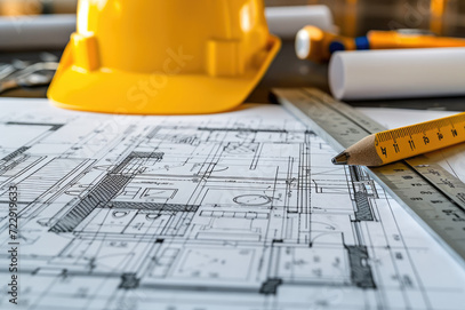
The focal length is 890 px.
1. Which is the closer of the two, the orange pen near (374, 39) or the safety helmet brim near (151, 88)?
The safety helmet brim
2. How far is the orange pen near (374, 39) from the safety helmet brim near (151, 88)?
31.1 cm
